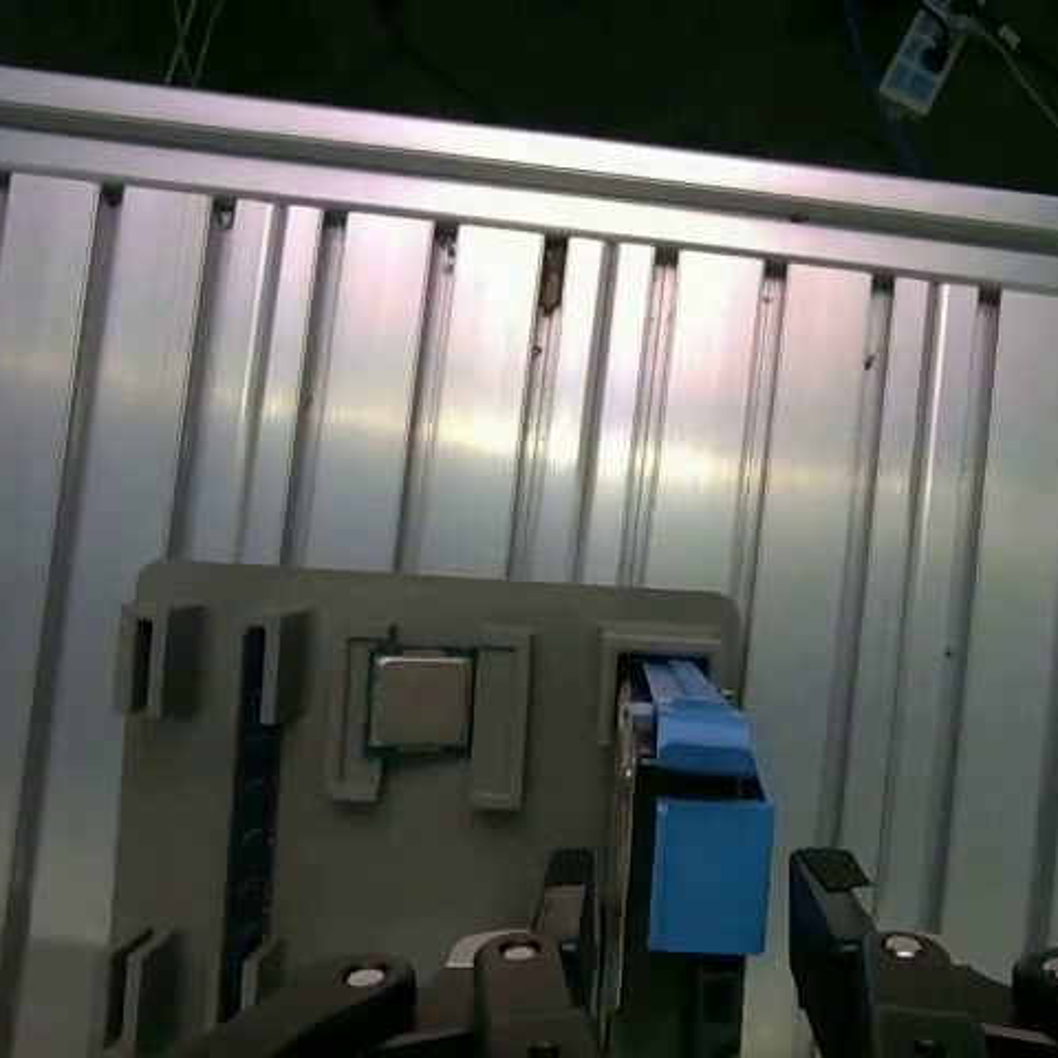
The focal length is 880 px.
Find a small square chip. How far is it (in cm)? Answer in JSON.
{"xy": [417, 702], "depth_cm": 29.0}
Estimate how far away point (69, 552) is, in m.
0.306
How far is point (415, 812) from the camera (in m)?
0.298
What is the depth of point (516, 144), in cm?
31.3
